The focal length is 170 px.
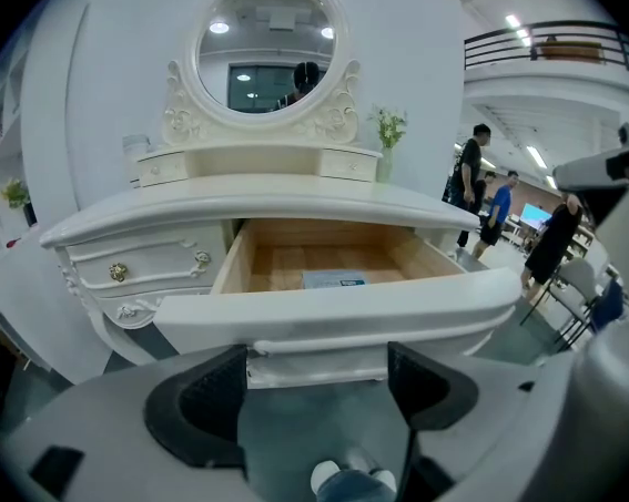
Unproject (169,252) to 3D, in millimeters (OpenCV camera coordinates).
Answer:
(-220, -1, 208)

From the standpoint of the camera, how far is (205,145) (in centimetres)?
35.9

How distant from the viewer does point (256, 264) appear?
0.970ft

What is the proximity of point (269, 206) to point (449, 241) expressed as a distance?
0.363m

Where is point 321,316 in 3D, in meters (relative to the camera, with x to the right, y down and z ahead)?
(0.004, 0.039, 0.094)

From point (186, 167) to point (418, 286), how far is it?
0.570 metres

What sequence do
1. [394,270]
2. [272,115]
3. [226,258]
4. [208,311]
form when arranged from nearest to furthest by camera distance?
[208,311]
[226,258]
[394,270]
[272,115]

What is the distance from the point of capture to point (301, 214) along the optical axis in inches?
8.05

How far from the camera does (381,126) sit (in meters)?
0.446

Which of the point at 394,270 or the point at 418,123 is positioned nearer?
the point at 394,270

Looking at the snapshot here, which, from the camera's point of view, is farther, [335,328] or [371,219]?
[371,219]

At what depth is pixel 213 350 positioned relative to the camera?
82mm

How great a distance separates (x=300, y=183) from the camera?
298 millimetres

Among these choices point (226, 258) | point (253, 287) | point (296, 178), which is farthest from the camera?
point (296, 178)

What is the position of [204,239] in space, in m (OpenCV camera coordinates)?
(-0.158, -0.017, 0.217)

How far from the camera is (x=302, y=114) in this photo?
448 millimetres

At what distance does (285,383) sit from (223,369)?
0.057 meters

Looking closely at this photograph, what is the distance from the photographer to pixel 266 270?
0.283 m

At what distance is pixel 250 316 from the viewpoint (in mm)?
94

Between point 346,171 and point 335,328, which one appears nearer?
point 335,328

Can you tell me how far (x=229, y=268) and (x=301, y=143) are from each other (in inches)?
15.53

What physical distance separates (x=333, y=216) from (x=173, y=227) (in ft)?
0.719

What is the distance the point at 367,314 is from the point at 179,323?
0.397ft
